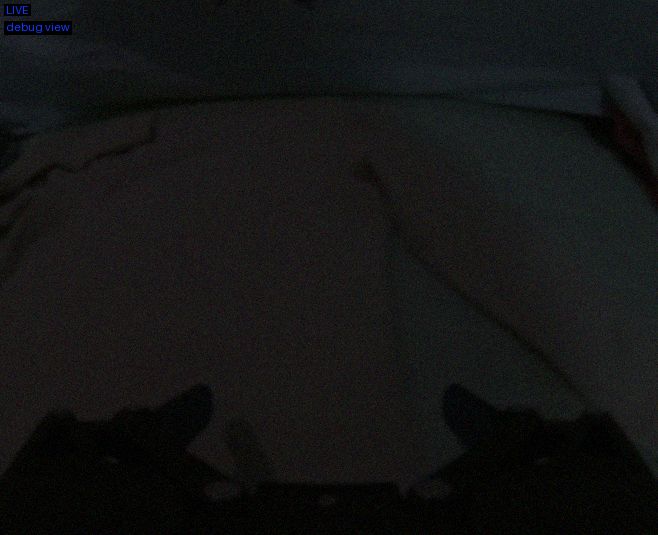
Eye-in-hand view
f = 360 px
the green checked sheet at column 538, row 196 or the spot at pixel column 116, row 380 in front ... spot at pixel column 116, row 380
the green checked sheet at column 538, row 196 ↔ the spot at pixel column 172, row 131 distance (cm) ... 41
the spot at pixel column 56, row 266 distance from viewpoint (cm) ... 23
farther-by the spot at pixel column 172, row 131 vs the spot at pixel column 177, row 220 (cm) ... 12
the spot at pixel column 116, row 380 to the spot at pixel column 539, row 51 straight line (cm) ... 60
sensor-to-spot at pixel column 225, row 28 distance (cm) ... 36
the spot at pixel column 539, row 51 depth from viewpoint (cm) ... 37
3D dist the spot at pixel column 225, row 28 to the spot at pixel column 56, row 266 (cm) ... 34
